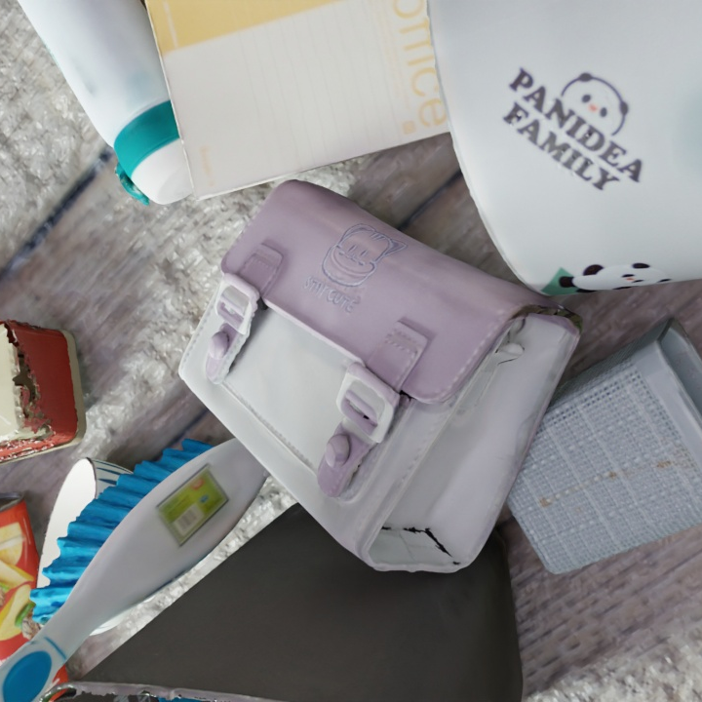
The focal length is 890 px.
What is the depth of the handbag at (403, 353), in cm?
47.2
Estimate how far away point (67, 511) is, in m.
0.571
